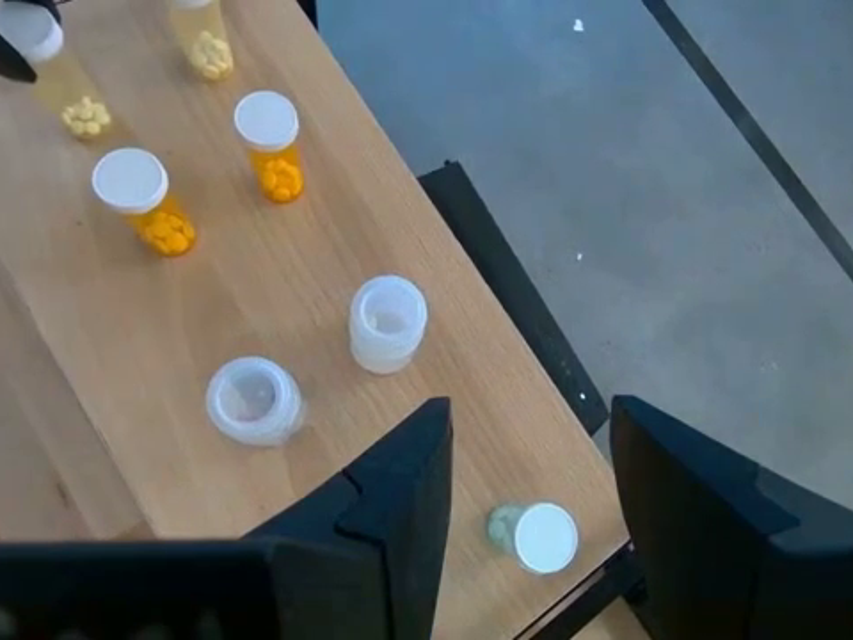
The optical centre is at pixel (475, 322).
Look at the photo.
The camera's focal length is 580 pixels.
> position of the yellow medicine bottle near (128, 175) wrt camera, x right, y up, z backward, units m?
(-0.144, 0.059, -0.229)
